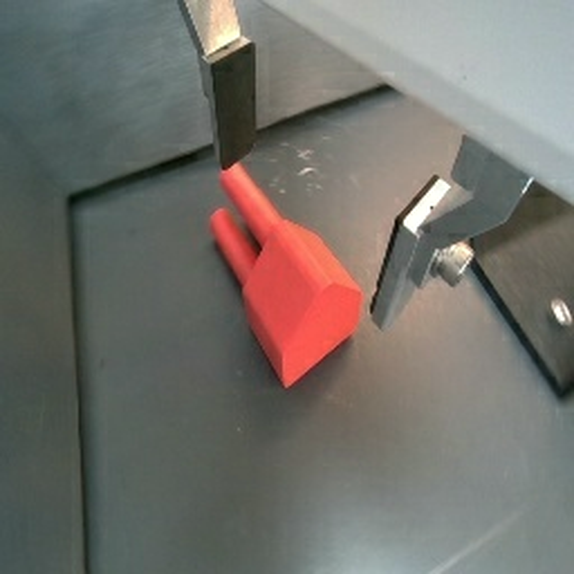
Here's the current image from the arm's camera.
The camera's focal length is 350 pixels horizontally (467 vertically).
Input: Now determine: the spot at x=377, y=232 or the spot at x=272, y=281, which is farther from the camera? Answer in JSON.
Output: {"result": "spot at x=377, y=232"}
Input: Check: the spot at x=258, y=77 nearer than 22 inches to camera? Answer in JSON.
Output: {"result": true}
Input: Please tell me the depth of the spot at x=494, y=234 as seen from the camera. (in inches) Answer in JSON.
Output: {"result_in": 9.2}
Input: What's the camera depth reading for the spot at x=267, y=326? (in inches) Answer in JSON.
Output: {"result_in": 7.2}
